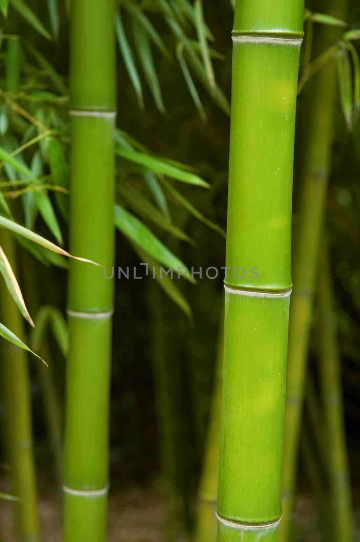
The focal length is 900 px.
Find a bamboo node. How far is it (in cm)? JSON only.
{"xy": [267, 40], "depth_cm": 68.9}
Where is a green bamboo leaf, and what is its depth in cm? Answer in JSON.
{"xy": [129, 58], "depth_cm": 93.3}
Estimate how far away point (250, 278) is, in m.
0.711
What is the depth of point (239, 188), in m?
0.704
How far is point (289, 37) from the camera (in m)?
0.691
